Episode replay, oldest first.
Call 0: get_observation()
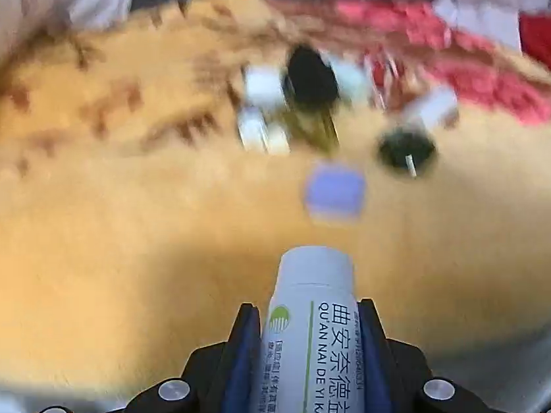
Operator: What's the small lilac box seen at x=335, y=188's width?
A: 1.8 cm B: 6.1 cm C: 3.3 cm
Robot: C
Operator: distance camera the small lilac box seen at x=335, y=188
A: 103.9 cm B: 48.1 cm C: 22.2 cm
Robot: C
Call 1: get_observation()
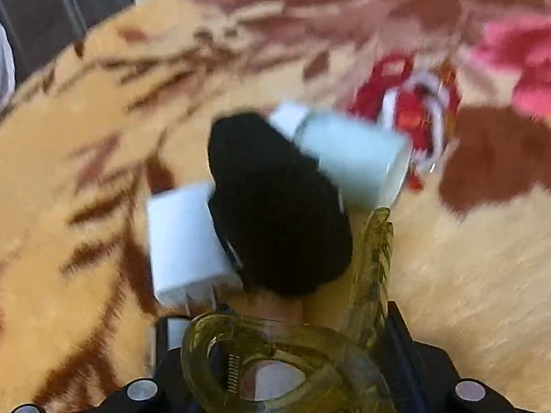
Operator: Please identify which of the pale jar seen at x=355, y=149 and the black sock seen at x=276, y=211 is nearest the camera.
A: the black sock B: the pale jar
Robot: A
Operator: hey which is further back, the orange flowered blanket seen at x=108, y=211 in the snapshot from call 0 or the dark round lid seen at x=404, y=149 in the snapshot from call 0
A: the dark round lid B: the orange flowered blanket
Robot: A
